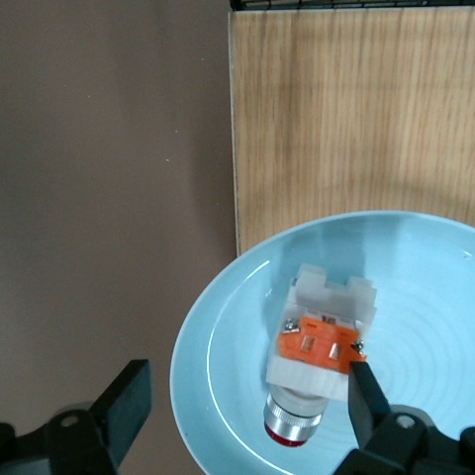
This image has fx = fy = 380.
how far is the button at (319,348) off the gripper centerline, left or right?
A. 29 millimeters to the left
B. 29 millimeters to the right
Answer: B.
